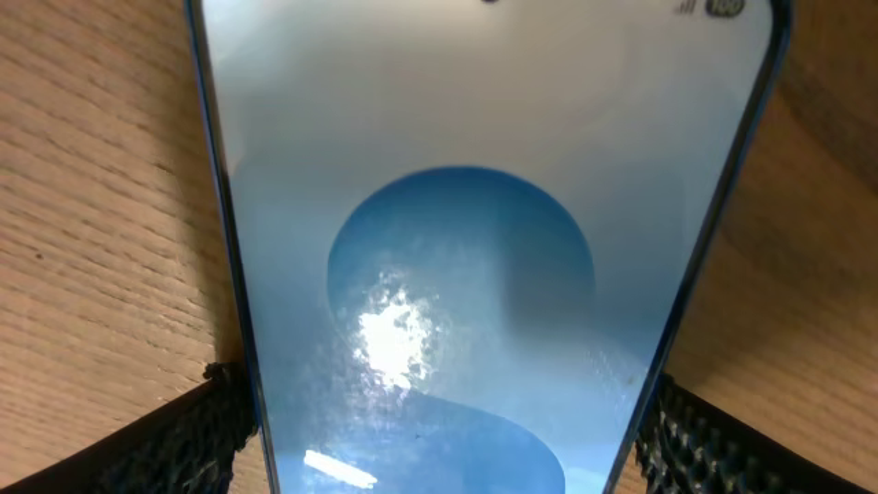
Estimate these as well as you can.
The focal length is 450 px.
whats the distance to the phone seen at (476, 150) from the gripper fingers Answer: 5.6 centimeters
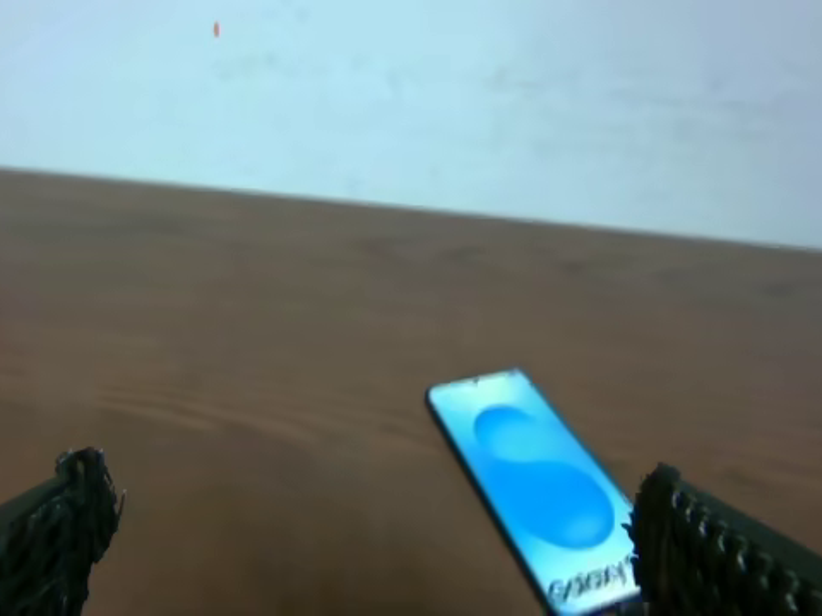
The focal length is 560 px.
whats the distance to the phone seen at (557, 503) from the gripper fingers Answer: 23.0 centimeters
